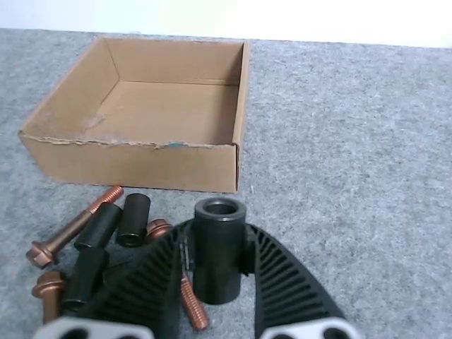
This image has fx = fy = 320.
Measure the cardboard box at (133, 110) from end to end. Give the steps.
Real size ≈ 15.1 cm
Opposite edges: (40, 105), (243, 117)
Size in pixels = √((243 − 40)² + (117 − 105)²) = 203 px
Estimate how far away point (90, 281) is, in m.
0.18
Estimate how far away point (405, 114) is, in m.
0.31
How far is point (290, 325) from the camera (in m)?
0.08
